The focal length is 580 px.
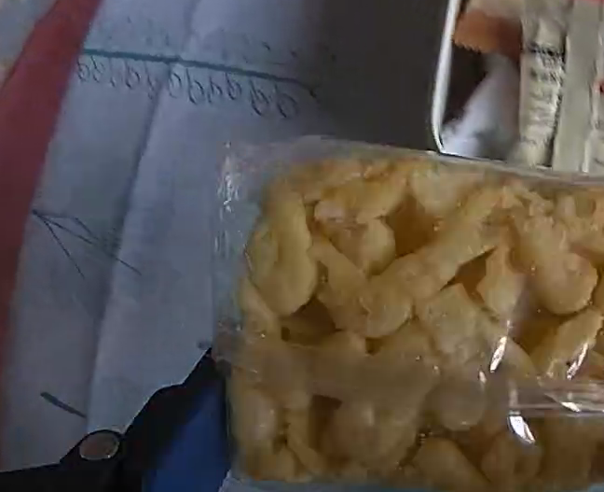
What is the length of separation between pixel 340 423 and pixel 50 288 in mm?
219

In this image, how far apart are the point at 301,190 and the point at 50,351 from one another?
221 millimetres

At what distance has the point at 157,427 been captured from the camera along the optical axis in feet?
0.286

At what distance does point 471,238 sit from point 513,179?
0.012 meters

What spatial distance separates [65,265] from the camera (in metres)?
0.264

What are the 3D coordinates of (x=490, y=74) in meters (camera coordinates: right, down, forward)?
(0.057, -0.053, 0.164)

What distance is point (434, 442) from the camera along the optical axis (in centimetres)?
8.6

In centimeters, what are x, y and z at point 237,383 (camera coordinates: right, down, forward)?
(-1.2, 2.3, 9.4)

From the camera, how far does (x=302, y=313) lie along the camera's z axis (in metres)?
0.092

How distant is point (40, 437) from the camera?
261 millimetres

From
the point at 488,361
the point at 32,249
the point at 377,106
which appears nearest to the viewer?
the point at 488,361

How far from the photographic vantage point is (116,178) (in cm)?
26.2

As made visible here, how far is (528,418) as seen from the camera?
3.21 inches

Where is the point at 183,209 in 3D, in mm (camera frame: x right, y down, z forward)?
(-54, -15, 254)

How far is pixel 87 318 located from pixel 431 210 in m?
0.216

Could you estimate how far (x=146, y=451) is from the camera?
8.2 cm

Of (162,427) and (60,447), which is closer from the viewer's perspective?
(162,427)

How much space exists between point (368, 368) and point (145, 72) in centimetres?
22.3

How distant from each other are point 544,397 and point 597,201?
33mm

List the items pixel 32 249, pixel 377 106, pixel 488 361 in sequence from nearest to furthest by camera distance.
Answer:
pixel 488 361 → pixel 377 106 → pixel 32 249

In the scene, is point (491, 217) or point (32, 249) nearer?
point (491, 217)

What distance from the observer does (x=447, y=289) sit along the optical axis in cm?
8.5

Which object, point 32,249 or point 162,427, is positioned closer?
point 162,427
